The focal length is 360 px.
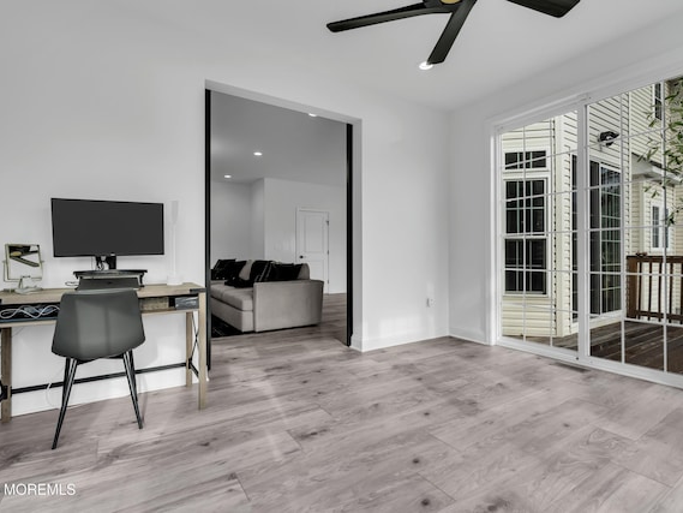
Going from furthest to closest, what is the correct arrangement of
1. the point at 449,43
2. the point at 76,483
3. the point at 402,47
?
the point at 402,47 > the point at 449,43 > the point at 76,483

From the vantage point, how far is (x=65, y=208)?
2.24 meters

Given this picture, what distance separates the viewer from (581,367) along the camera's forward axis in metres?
3.16

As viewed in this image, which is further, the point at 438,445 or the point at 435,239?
the point at 435,239

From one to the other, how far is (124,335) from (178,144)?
1.48 m

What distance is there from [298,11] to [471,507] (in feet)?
10.2

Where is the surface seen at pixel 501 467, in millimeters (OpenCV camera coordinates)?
(750, 992, 1675)

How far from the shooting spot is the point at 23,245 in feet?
6.89

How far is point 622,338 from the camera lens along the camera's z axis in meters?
3.00

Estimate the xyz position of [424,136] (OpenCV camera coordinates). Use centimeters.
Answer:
(98, -142, 420)

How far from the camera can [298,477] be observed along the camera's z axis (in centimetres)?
160

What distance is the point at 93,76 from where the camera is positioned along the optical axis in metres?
2.44

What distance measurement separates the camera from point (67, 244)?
2.25 m

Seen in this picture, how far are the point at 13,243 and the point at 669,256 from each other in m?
4.61

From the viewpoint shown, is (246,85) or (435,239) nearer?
(246,85)

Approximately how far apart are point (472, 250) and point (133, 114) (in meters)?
3.52

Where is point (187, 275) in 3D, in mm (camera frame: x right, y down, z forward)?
(-1191, 149, 2754)

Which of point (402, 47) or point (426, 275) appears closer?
point (402, 47)

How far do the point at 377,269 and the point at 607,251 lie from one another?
208 cm

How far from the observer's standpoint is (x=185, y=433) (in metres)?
1.99

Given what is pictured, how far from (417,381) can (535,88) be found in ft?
9.99

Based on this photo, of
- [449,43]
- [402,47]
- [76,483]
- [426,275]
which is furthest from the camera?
[426,275]

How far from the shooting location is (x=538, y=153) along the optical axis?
3690mm
